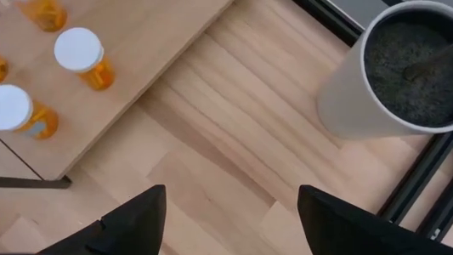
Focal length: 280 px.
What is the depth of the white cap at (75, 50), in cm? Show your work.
Actual size ≈ 4.6 cm
Edges: (57, 60), (99, 39)
Apparent size = √((99 - 57)² + (60 - 39)²) = 47 px
Depth = focal length · actual size / apparent size = 280 · 4.6 / 47 = 27.4 cm
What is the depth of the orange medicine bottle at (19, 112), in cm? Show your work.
Actual size ≈ 4.0 cm
Edges: (15, 131), (24, 91)
Apparent size = √((24 - 15)² + (131 - 91)²) = 41 px
Depth = focal length · actual size / apparent size = 280 · 4.0 / 41 = 27.3 cm
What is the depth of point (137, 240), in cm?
7.5
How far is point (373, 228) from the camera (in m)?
0.069
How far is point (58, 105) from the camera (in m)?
0.331
